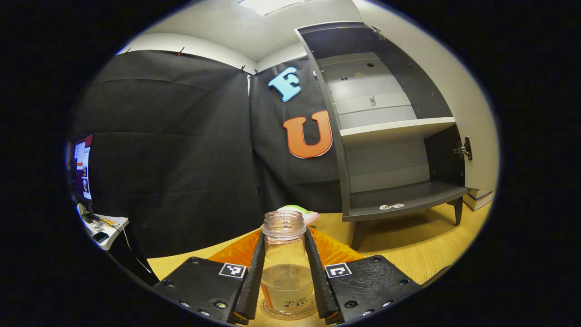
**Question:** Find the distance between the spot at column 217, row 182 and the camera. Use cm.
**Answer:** about 76.1 centimeters

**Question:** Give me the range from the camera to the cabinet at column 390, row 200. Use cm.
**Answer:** about 29.7 centimeters

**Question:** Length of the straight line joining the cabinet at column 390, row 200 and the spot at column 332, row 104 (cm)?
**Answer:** about 30.4 centimeters

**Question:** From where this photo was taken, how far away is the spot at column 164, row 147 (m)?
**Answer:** about 0.572 meters

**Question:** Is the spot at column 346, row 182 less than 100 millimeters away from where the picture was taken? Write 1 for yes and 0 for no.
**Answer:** 0

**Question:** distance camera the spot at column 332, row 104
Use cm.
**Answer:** about 30.0 centimeters

